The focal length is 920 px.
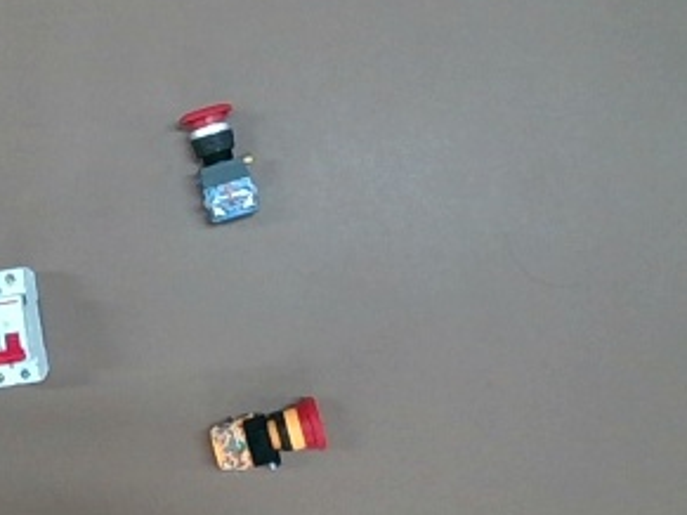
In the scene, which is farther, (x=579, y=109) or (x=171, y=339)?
(x=579, y=109)

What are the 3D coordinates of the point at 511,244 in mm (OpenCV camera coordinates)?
(116, -8, 679)

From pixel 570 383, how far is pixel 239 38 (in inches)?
13.40

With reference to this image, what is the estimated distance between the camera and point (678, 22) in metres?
0.70

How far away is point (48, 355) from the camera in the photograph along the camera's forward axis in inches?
24.62

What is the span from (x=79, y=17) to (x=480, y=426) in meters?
0.41

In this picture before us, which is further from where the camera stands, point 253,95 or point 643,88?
point 643,88

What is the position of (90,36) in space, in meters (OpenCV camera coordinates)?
(-0.178, -0.156, 0.634)

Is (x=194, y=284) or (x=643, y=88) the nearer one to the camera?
(x=194, y=284)

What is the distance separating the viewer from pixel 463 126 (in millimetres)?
674

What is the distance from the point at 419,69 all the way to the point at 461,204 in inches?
3.92

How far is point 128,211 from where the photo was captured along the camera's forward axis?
63.7cm

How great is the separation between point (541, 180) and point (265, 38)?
22.0cm

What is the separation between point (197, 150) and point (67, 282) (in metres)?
0.13

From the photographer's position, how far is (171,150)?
25.28 inches

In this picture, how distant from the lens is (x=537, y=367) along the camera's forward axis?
0.68 metres

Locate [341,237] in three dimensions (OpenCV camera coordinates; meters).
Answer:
(-0.003, -0.014, 0.660)

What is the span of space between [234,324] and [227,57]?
0.618 ft

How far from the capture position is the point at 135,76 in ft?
2.10

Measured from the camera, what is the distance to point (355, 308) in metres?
0.66

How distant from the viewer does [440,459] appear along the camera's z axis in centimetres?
67.0
